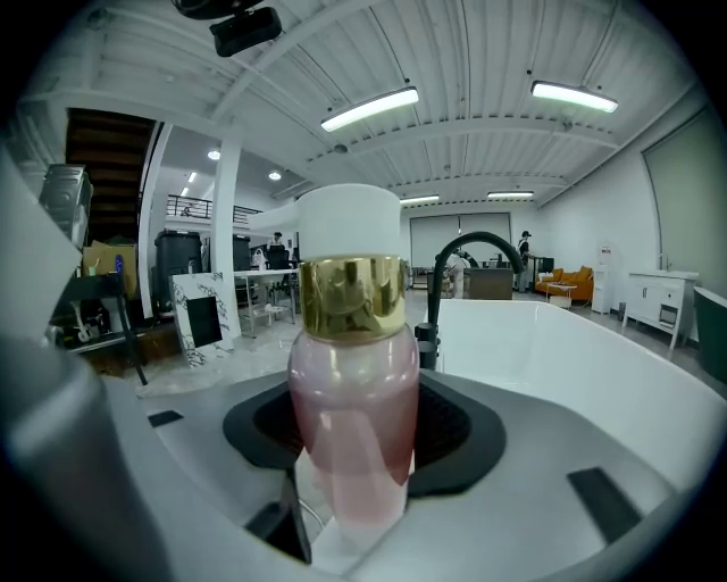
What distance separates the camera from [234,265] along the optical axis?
2095 mm

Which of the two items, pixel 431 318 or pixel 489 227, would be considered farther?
pixel 489 227

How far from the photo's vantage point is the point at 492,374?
828mm

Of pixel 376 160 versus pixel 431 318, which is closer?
pixel 431 318

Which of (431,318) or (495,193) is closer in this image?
(431,318)

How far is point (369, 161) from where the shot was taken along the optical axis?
3060 mm

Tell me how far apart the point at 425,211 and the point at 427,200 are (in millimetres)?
792

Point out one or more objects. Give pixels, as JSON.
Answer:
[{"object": "pink bottle", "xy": [353, 388]}]

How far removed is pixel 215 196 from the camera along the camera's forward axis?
62.21 inches

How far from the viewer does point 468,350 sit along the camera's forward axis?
0.915 meters

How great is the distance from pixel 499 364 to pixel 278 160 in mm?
3916

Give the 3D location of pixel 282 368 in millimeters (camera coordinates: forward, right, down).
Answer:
(1240, -664, 655)

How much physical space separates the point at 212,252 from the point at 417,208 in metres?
5.333

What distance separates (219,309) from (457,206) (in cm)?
605.5

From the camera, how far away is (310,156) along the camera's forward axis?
271.5cm

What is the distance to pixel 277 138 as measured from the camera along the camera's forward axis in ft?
6.699

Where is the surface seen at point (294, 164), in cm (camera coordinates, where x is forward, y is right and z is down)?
(269.8, -130.8, -232.9)

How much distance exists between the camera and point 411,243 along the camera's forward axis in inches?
209.22
